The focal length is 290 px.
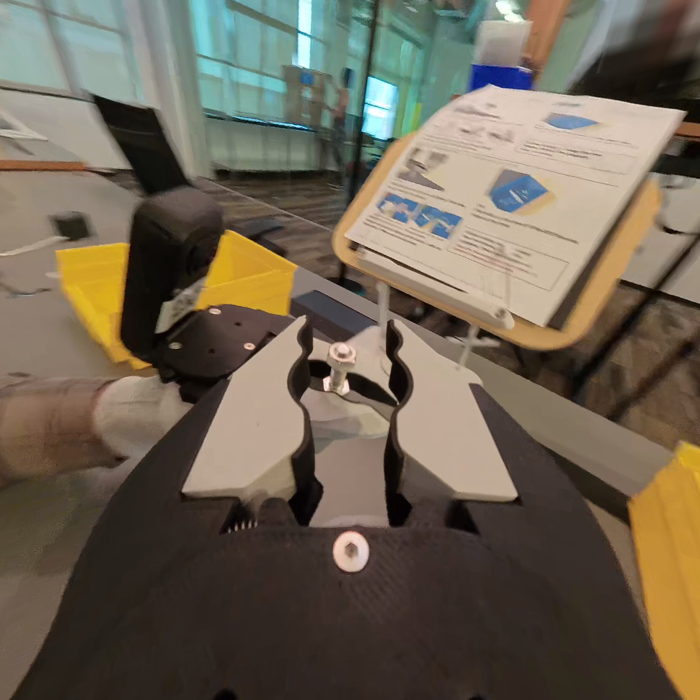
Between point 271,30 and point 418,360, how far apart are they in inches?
276.71

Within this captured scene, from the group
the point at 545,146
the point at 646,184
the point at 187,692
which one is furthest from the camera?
the point at 545,146

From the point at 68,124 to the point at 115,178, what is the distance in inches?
25.27

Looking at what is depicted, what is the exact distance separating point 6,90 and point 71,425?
5286mm

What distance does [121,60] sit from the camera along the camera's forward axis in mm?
3685

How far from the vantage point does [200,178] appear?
460.9cm

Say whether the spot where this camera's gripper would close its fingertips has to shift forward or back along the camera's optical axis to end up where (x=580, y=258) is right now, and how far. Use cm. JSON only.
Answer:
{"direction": "forward", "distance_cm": 16.8}

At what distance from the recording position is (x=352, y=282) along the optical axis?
2.223 m

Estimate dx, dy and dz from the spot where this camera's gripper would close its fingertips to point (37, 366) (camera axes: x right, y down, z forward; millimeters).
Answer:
(-417, 37, 240)

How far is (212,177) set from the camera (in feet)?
15.586

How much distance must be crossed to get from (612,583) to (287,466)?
6.3 cm

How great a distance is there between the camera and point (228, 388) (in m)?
0.090

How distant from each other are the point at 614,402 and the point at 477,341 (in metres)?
0.887

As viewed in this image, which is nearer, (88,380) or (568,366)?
(88,380)

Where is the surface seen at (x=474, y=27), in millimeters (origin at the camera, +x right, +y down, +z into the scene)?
(1647, -4261, 3885)

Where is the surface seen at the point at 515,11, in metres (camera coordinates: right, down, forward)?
(1.730, -3.535, 3.067)

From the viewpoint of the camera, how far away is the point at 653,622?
257mm

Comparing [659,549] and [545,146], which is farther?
[545,146]

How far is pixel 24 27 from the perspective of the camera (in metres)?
3.061

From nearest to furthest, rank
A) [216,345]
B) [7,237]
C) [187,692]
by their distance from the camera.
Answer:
[187,692] < [216,345] < [7,237]

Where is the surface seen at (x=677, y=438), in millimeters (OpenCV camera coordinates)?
(1707, 459, 1532)

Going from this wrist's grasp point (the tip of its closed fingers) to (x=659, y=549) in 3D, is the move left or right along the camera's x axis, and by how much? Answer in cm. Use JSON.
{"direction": "right", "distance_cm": 29.4}

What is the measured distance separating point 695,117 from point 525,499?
5.326ft

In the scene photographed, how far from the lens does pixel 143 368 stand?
0.416m

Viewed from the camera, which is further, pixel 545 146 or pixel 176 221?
pixel 545 146

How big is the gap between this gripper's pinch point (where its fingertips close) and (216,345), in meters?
0.092

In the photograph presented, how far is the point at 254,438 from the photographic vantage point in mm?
74
